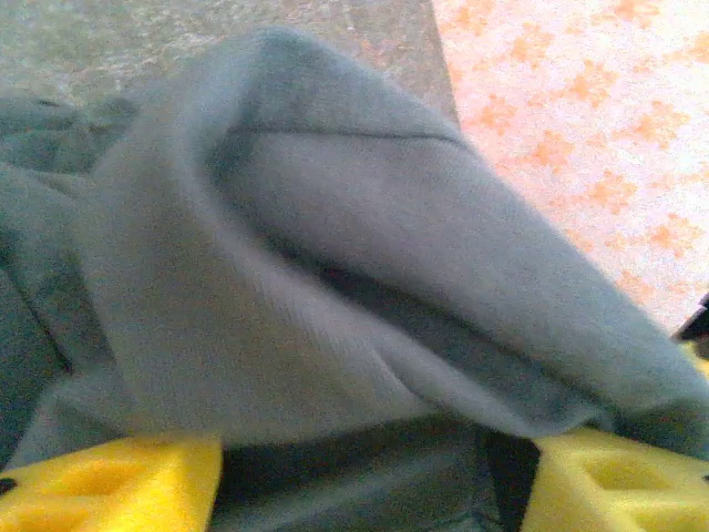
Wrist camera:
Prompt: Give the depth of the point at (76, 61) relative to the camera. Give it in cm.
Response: 21.3 cm

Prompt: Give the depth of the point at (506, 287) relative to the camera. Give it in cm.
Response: 7.5 cm

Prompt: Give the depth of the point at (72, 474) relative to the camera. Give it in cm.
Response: 6.9 cm

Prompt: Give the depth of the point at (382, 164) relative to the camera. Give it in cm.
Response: 8.3 cm

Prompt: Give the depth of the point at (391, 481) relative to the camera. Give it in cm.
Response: 8.6 cm

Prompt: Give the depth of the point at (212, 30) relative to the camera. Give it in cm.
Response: 28.1 cm

